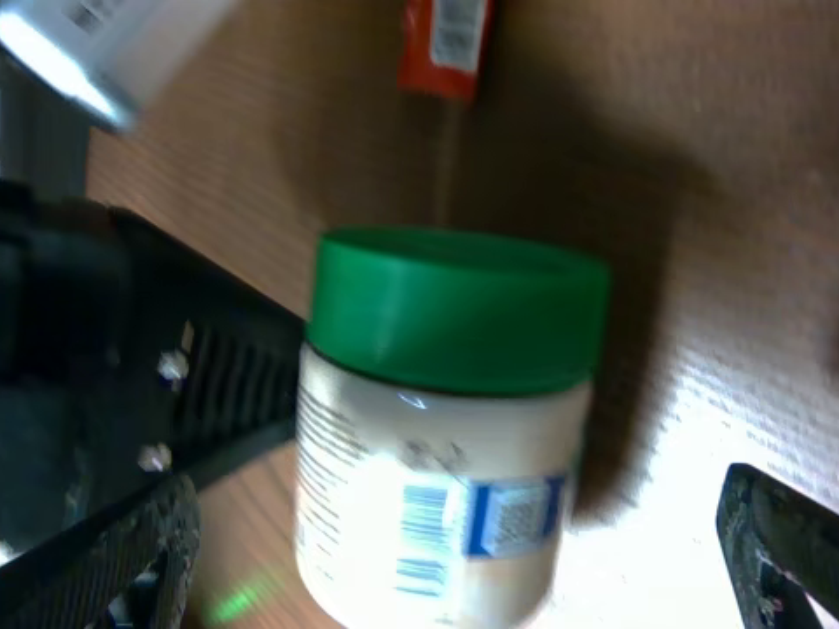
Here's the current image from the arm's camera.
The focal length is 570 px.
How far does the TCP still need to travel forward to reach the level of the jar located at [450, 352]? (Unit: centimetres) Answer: approximately 2.2 centimetres
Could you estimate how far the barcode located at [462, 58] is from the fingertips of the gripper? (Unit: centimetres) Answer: approximately 12.0 centimetres
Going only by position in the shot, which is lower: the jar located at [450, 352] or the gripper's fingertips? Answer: the gripper's fingertips
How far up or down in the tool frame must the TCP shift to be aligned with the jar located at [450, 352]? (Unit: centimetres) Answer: up by 2.0 centimetres
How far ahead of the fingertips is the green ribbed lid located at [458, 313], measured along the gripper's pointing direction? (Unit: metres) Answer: approximately 0.024 metres
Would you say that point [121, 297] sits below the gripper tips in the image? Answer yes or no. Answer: no
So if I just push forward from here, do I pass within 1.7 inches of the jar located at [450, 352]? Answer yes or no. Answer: yes
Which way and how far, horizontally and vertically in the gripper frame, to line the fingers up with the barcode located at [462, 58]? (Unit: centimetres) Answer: right by 0.3 centimetres, up by 7.0 centimetres
